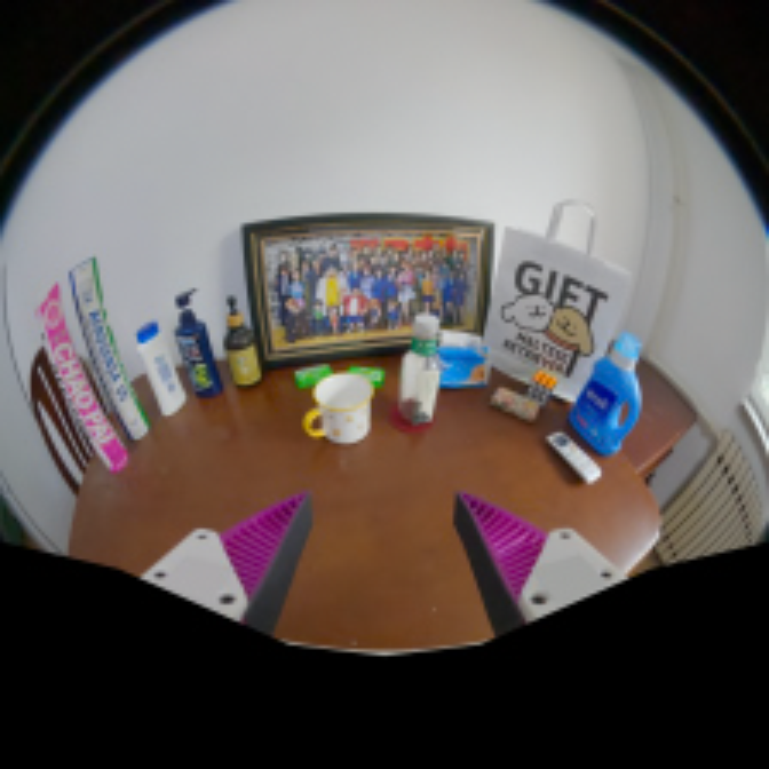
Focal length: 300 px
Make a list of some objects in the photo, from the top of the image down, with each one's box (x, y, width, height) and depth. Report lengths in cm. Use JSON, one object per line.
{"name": "white gift bag", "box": [484, 199, 148, 203], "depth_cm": 55.8}
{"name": "framed group photo", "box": [244, 213, 250, 154], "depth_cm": 63.8}
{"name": "dark blue pump bottle", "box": [175, 288, 48, 110], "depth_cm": 49.7}
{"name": "clear glass bottle", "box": [398, 312, 41, 114], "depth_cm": 47.4}
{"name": "white bottle", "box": [137, 323, 48, 92], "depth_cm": 51.2}
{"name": "blue detergent bottle", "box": [570, 333, 72, 124], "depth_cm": 44.1}
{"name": "blue tissue pack", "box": [439, 347, 48, 41], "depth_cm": 63.7}
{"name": "white mug", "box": [302, 374, 72, 69], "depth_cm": 52.9}
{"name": "white remote control", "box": [546, 433, 55, 51], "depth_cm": 50.2}

